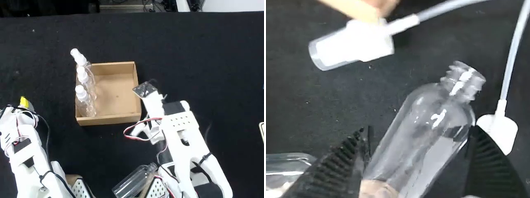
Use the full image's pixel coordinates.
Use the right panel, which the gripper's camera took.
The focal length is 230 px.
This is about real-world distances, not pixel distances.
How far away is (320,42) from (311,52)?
1.6 centimetres

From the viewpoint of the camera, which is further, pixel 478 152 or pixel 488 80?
pixel 488 80

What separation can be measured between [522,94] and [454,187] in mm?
90

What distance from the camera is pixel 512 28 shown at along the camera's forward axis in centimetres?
13.0

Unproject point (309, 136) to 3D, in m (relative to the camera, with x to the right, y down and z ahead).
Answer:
(-0.065, 0.027, 0.168)

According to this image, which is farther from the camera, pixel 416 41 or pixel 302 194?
pixel 416 41

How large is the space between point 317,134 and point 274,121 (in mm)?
31

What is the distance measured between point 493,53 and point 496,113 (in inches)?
1.46

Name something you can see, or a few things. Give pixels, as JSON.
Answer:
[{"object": "uncapped bottle", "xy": [435, 109]}]

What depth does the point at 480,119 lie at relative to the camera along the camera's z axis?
154mm

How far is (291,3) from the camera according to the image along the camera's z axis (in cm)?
12.8

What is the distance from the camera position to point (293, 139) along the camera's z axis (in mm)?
170

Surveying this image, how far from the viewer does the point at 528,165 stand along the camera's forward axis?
0.177 meters

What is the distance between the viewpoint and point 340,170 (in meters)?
0.097

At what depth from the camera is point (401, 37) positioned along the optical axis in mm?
134

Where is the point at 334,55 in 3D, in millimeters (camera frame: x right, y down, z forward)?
(-35, -24, 129)

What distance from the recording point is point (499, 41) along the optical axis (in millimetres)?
134

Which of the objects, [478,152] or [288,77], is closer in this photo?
[478,152]
